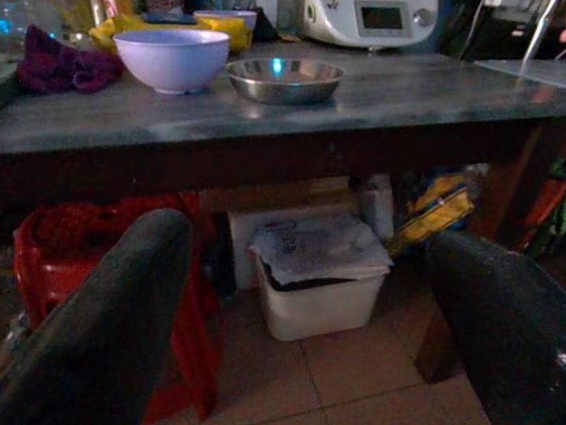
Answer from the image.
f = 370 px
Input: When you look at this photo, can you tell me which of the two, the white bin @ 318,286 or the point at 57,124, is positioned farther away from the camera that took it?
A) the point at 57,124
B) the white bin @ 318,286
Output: B
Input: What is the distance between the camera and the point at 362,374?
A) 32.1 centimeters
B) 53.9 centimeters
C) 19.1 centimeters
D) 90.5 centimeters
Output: D
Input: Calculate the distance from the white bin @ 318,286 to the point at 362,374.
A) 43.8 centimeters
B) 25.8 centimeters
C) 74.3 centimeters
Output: B
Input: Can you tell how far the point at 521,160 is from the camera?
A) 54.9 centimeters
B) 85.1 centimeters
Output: A
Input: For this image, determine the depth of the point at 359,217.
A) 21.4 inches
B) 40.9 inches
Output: B
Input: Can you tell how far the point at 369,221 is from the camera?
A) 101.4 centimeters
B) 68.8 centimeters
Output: A
